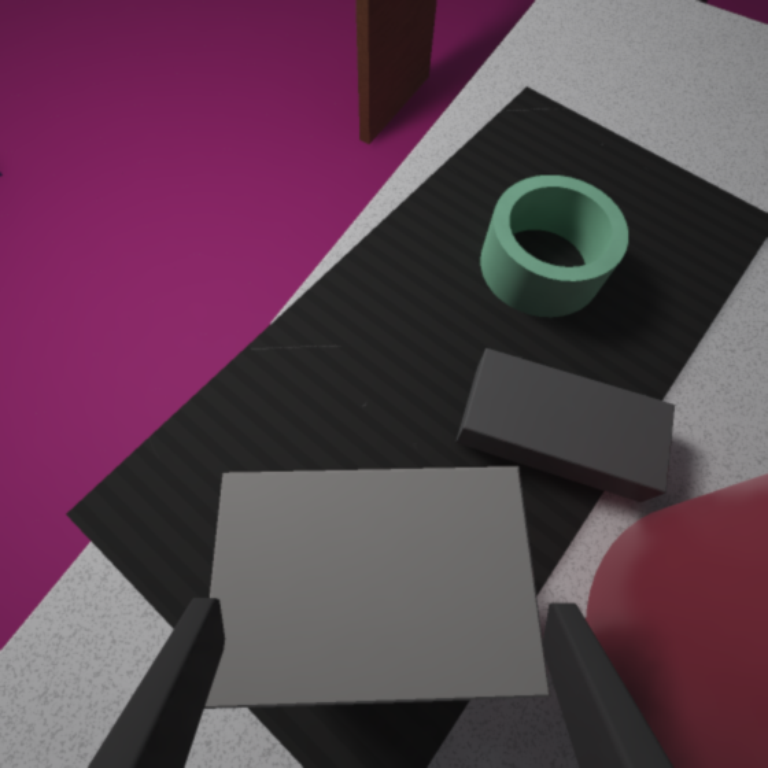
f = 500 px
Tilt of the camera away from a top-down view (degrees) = 24
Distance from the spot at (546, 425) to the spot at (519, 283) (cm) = 11.2
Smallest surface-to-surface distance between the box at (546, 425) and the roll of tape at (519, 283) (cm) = 5.9
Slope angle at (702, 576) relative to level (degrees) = 90
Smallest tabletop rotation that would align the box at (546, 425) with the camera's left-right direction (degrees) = 19
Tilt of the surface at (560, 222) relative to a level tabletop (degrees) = 90
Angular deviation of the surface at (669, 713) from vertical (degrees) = 0
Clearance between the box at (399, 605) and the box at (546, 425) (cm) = 5.6
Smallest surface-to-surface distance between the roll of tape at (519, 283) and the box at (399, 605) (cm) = 17.7
